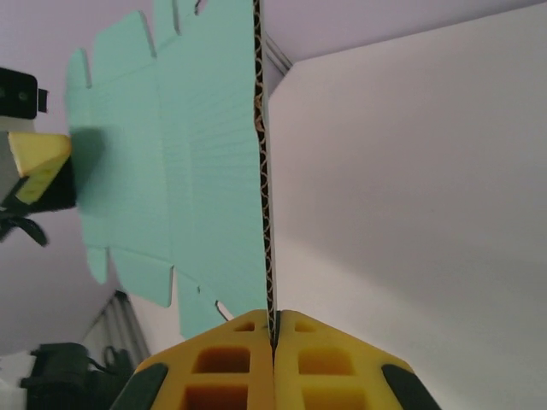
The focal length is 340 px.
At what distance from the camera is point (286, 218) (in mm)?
528

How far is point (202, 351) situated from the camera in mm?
70

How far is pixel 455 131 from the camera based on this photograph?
15.60 inches

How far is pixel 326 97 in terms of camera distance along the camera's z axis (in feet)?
2.15

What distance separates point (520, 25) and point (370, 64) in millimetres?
236

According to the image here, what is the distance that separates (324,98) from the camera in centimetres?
65.9

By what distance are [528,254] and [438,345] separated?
4.22 inches

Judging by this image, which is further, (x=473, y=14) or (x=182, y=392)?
(x=473, y=14)

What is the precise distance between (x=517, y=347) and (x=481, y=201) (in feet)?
0.45

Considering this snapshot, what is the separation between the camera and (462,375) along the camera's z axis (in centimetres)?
26.1

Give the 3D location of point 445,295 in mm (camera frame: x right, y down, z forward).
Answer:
(155, 83, 303)

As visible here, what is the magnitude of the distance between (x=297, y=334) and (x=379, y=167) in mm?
406

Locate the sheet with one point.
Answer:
[197, 154]

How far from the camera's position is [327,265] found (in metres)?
0.42

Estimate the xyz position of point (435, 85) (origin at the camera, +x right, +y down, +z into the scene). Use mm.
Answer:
(224, -166, 464)

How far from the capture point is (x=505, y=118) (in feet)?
1.18

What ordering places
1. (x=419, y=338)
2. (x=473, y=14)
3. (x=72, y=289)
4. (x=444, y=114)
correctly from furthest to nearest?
(x=72, y=289), (x=473, y=14), (x=444, y=114), (x=419, y=338)

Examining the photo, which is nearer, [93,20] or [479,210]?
[479,210]
